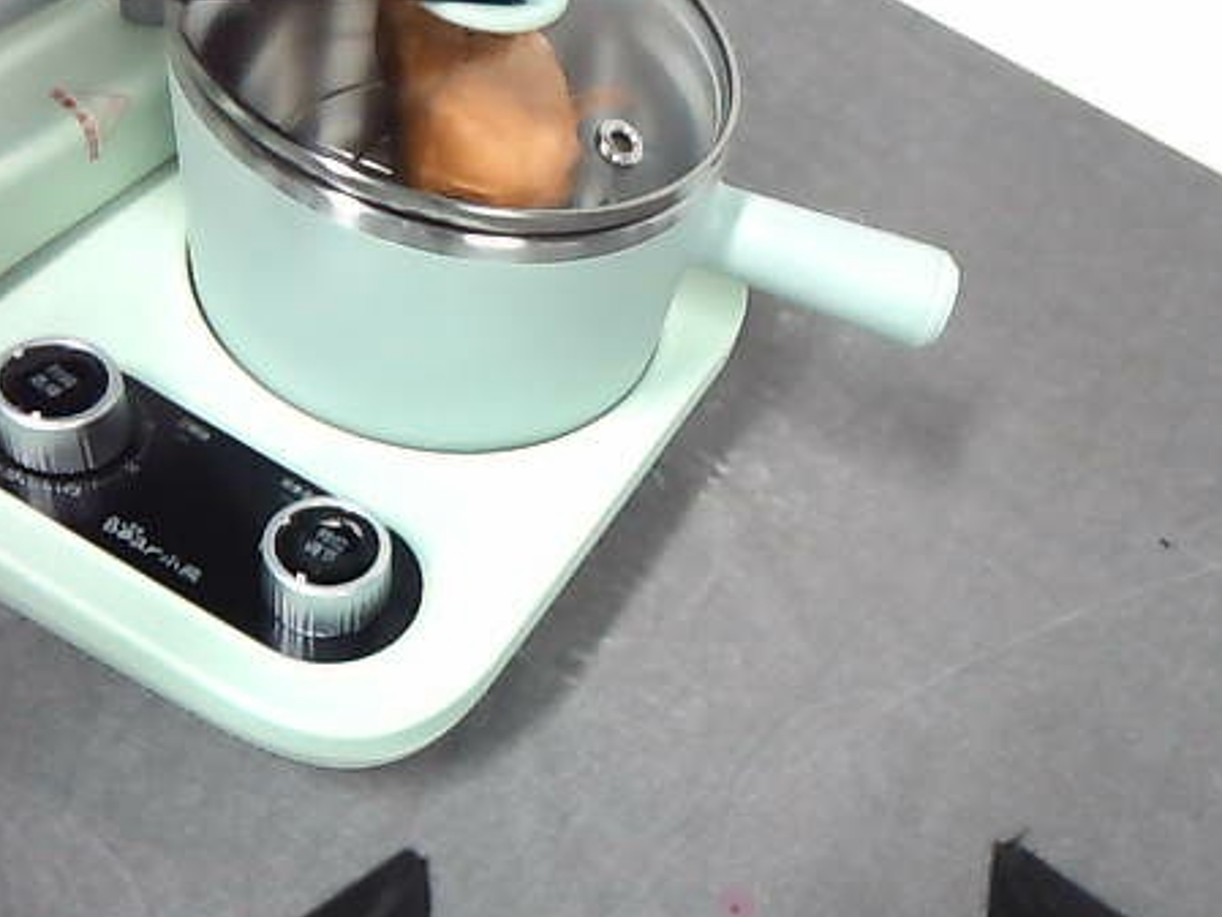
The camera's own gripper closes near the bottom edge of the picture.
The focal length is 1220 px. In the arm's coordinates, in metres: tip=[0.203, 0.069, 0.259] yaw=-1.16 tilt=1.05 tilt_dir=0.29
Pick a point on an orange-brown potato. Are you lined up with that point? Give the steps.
Orange-brown potato: pixel (483, 110)
Going straight down, the gripper lands: below the picture
Error right in the picture ≈ -0.048 m
Error up in the picture ≈ 0.266 m
Picture right, in the arm's axes = (cos(yaw), sin(yaw)) = (cos(-1.16), sin(-1.16)) = (0.399, -0.917)
Picture up, in the arm's axes = (-sin(yaw), cos(yaw)) = (0.917, 0.399)
Move = error right * picture right + error up * picture up = -0.048 * (0.399, -0.917) + 0.266 * (0.917, 0.399) = (0.225, 0.150) m
Goal = tip + move = (0.203, 0.069) + (0.225, 0.150) = (0.428, 0.219) m
Length of the move = sqrt(0.225^2 + 0.150^2) = 0.270 m
Lined up (within 0.02 m)? 0.270 >= 0.02, so no
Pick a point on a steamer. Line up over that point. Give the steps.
Steamer: pixel (444, 303)
Going straight down, the gripper lands: below the picture
Error right in the picture ≈ -0.049 m
Error up in the picture ≈ 0.207 m
Picture right, in the arm's axes = (cos(yaw), sin(yaw)) = (cos(-1.16), sin(-1.16)) = (0.399, -0.917)
Picture up, in the arm's axes = (-sin(yaw), cos(yaw)) = (0.917, 0.399)
Move = error right * picture right + error up * picture up = -0.049 * (0.399, -0.917) + 0.207 * (0.917, 0.399) = (0.170, 0.128) m
Goal = tip + move = (0.203, 0.069) + (0.170, 0.128) = (0.373, 0.197) m
Length of the move = sqrt(0.170^2 + 0.128^2) = 0.213 m
Lined up before the move (within 0.02 m)? 0.213 >= 0.02, so no
